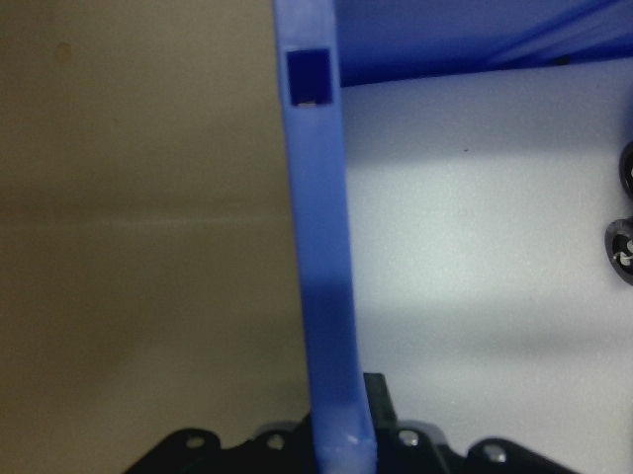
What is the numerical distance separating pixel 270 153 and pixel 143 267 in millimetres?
82

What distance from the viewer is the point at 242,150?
0.700 ft

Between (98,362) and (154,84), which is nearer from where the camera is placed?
(154,84)

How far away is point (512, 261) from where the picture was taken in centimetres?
21.5

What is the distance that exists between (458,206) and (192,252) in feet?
0.417

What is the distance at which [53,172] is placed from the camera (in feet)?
0.692

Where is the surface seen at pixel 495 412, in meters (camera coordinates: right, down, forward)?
(0.087, 0.088, 0.227)

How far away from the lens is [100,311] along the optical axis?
0.734 ft

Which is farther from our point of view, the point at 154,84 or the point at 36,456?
the point at 36,456

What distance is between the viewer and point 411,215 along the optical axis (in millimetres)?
208

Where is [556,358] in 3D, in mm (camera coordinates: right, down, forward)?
(116, 61, 225)

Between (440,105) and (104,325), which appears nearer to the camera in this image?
(440,105)

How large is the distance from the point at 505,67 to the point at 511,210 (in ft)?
0.208

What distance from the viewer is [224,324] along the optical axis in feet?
0.745

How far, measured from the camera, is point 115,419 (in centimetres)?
23.5

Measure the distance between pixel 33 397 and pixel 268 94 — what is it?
0.192 metres

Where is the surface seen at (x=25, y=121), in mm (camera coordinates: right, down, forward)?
(-134, -52, 207)

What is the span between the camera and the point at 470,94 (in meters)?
0.204

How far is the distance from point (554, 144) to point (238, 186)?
0.477 ft

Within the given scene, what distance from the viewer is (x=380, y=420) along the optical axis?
126 mm

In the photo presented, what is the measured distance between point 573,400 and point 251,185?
0.192 m
